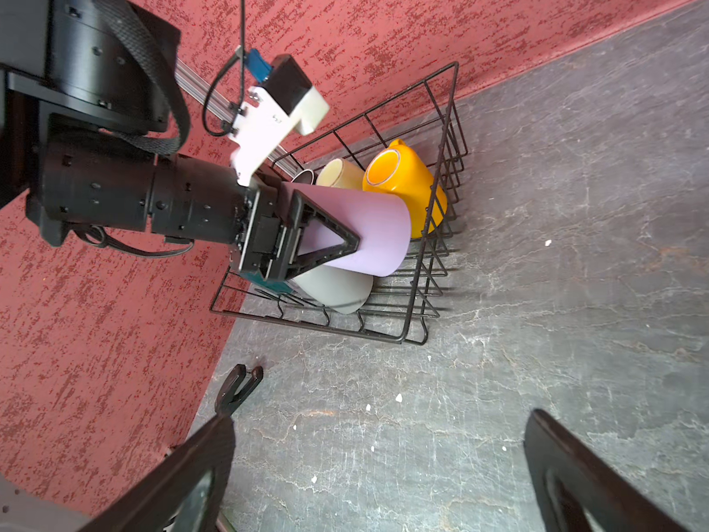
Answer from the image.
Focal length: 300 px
What's the range from the camera to the spot at pixel <270, 184> in meters? Format: JSON
Answer:
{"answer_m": 0.246}
How far does the spot at pixel <500, 404> lie from the point of view of this shot in meters? Format: JSON
Answer:
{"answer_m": 0.288}
I want to know how far the grey mug seen at <337, 290> is from the camera. Report lengths in meters. Format: JSON
Answer:
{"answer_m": 0.406}
Give me the range from the camera to the spot at pixel <147, 307>. Report lengths in meters. Format: JSON
Answer:
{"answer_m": 0.684}
Which is at a greater distance from the camera, the spot at pixel <33, 203> or the spot at pixel <426, 177>? Format: JSON
Answer:
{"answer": "spot at pixel <426, 177>"}
Distance from camera to the spot at pixel <339, 474>: does it exceed 0.71 metres? Format: JSON
Answer:
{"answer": false}
